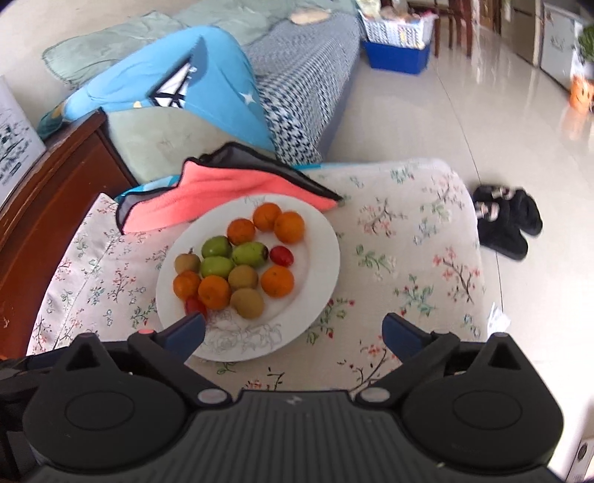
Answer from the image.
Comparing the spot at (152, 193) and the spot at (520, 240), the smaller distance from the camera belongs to the spot at (152, 193).
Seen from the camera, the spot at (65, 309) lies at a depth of 31.9 cm.
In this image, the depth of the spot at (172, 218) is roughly 36.6 cm.
